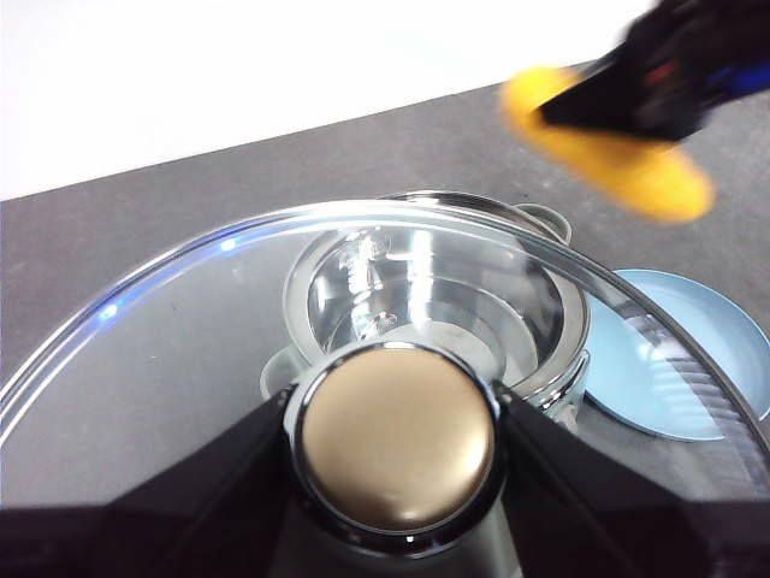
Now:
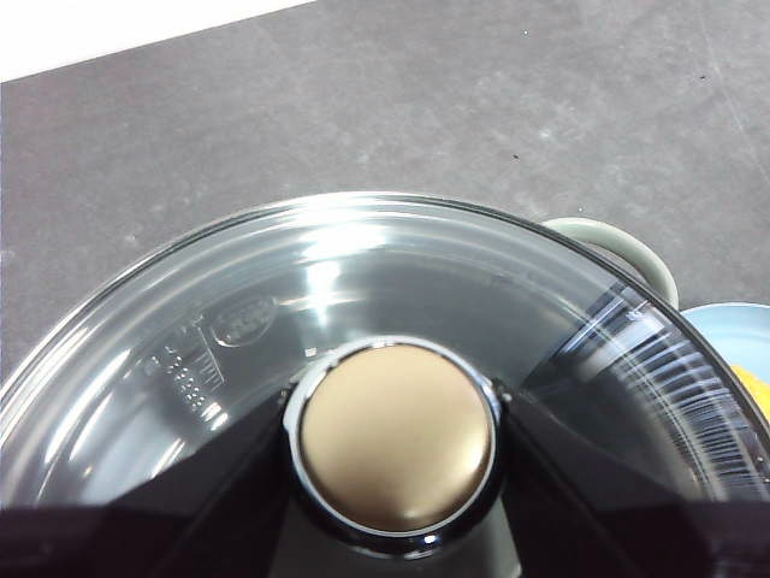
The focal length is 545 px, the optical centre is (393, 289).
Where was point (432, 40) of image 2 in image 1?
[480, 129]
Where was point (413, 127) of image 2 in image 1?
[464, 178]
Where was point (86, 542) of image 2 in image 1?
on the gripper
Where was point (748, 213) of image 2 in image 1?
[672, 231]
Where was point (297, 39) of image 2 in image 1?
[395, 127]
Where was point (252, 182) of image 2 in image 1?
hidden
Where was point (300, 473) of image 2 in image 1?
moved
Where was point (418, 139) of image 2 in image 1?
[466, 184]
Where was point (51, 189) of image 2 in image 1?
[256, 205]
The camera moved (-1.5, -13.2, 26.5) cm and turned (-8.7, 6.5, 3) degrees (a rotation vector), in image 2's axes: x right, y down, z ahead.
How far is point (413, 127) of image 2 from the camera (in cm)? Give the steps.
Same point in image 1: (464, 178)
Lens distortion: small
Corrected for the turn = (464, 178) rotated by (8.7, -6.5, -3) degrees = (395, 87)
Parallax in y = 87 - 127 = -40 px
Pixels from centre = 87 - 289 = -202 px
Depth = (focal length * move down - pixels from centre * move ahead) / parallax = (545 * (-13.2) - (-202) * 26.5) / (-40) = (-7194 - (-5353)) / (-40) = -1841 / (-40) = 46.0 cm
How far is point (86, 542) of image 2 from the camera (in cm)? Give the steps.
Same point in image 1: it moves with the camera, so can't triangulate
Estimated depth ~ 5.3 cm
